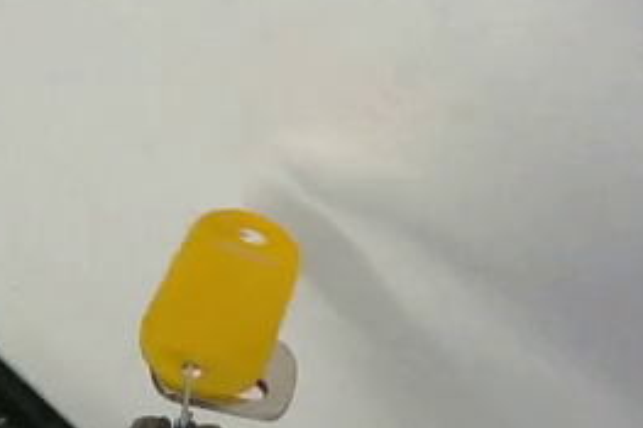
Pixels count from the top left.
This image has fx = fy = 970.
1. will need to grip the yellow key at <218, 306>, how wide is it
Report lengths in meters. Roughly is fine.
0.02 m
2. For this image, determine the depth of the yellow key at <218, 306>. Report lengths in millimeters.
164 mm
